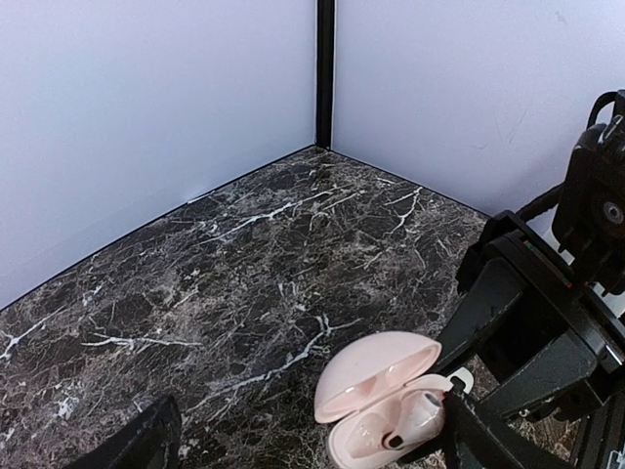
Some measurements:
- the spot at <544, 128> depth value (millimetres): 483
- the spot at <30, 146> camera range (millimetres): 371
- the spot at <440, 301> distance from lens (millimetres): 418
- the spot at <178, 24> camera distance (millimetres): 465
